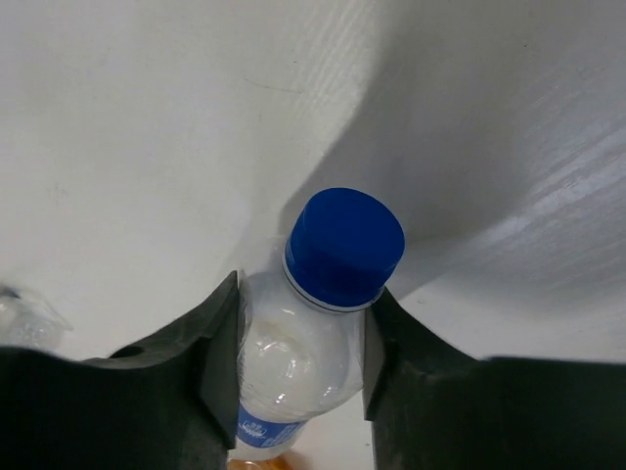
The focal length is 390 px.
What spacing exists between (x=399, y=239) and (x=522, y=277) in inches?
2.21

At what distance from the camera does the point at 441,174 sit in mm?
120

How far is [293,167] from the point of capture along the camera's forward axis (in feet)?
0.471

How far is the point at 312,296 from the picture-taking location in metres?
0.107

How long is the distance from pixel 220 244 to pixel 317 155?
8.5cm

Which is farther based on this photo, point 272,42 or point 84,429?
point 272,42

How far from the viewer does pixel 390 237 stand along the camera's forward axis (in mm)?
104

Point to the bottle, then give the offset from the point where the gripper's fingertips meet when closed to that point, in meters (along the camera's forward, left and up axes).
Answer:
(308,352), offset (-0.030, -0.002, -0.018)

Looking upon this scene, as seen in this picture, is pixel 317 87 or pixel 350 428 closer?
pixel 317 87

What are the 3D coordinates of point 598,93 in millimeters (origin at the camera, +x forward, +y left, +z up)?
(90, -66, 33)

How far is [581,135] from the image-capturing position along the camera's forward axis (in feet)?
0.318

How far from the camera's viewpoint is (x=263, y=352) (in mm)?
125

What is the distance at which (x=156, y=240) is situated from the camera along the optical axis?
221 millimetres

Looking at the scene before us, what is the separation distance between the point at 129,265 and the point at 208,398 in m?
0.188

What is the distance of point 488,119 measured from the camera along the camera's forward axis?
0.342 feet

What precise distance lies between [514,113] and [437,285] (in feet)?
0.235

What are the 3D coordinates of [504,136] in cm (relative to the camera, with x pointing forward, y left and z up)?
(10.5, -5.0, 2.6)
